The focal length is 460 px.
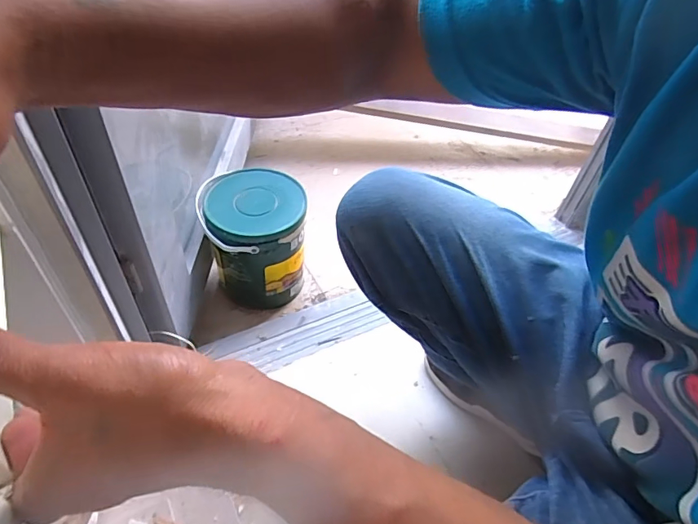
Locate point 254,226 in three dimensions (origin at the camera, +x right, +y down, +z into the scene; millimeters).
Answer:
(-153, -57, 750)

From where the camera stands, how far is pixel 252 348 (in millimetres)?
761

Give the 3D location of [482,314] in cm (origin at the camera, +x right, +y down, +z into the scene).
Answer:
(13.2, 5.2, 46.0)

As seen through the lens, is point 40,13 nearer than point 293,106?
Yes

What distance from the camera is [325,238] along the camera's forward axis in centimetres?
101.8

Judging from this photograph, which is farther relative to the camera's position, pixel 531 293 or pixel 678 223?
pixel 531 293

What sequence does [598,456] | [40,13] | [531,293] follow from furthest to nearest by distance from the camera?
1. [531,293]
2. [598,456]
3. [40,13]

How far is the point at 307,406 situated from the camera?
0.214 m

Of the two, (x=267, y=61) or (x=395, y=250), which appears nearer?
(x=267, y=61)

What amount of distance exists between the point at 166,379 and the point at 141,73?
13.8cm

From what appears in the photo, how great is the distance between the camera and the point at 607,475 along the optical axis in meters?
0.363

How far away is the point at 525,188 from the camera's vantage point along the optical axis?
1112mm

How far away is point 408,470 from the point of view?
21.0 centimetres

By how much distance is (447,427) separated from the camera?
684 mm

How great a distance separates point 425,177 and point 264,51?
10.90 inches

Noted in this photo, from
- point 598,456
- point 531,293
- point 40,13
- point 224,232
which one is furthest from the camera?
point 224,232

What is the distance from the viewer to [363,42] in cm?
29.1

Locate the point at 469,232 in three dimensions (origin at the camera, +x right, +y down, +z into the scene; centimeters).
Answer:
(12.0, -3.0, 46.4)

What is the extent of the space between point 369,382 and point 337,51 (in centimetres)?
54.3

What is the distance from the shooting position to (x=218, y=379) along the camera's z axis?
0.198m

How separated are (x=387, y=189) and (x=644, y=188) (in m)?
0.247

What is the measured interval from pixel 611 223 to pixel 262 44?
0.246 meters

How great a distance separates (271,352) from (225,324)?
14.7 cm
